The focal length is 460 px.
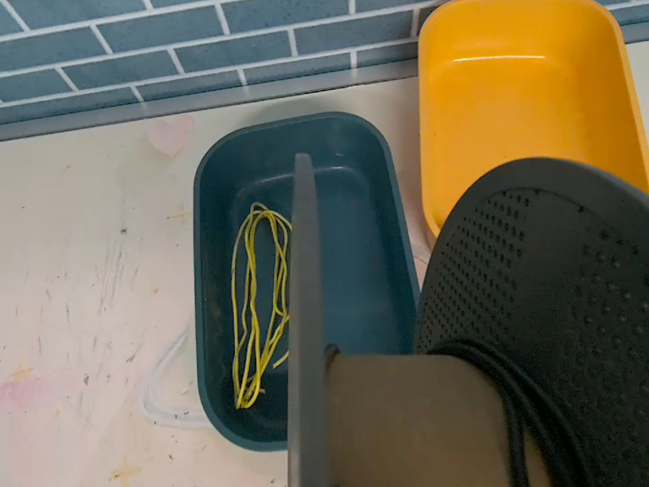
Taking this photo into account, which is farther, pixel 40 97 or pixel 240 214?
pixel 40 97

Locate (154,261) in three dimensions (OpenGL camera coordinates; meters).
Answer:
(-0.164, -0.017, -0.436)

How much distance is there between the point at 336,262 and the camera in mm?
413

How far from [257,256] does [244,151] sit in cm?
8.9

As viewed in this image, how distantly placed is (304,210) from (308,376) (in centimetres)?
4.2

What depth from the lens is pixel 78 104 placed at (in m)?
0.530

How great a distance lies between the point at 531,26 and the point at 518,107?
0.224 ft

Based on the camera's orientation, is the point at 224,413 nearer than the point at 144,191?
Yes

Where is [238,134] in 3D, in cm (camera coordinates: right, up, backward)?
(-7.6, 8.7, -39.7)

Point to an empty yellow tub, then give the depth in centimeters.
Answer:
(525,27), 44.4 centimeters

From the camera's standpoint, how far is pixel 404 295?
0.365 metres

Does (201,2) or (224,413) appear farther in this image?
(201,2)

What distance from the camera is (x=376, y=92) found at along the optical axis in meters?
0.481

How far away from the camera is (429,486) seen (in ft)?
0.344

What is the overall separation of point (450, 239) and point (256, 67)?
1.304 ft

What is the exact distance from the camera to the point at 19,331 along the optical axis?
42.4 cm

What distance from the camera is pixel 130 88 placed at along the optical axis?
51.8 cm

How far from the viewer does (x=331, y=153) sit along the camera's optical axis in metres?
0.432
